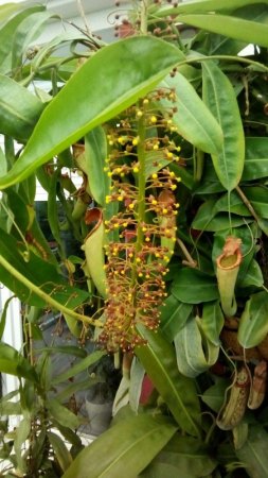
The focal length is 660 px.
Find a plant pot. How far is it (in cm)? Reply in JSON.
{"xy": [97, 412], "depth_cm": 137.1}
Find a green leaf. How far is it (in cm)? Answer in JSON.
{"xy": [227, 122], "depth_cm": 71.0}
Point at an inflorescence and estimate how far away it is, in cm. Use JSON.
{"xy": [140, 219], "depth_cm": 65.8}
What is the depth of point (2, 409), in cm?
99.6
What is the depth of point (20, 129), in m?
0.657
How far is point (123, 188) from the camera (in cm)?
65.0
